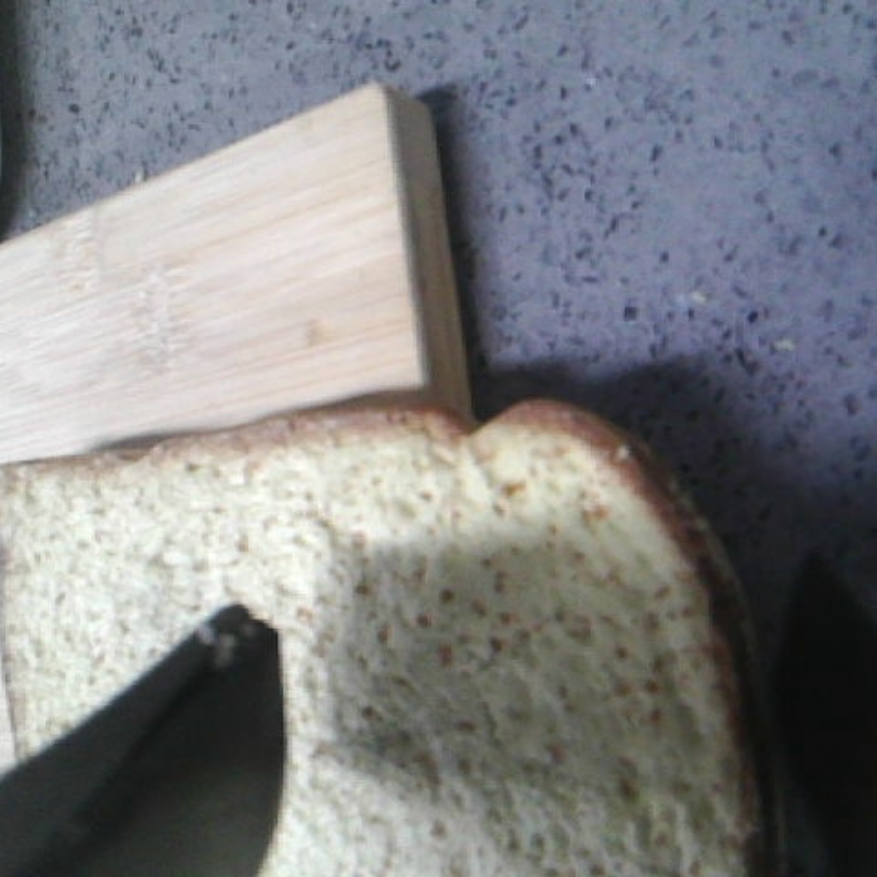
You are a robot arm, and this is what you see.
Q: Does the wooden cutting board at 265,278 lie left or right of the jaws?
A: I'm going with left.
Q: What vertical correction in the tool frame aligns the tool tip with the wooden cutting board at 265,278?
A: Go 35 millimetres up.
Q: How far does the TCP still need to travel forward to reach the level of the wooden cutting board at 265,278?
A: 74 millimetres in the pointing direction.
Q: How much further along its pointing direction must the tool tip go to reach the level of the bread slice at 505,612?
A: 12 millimetres or so.
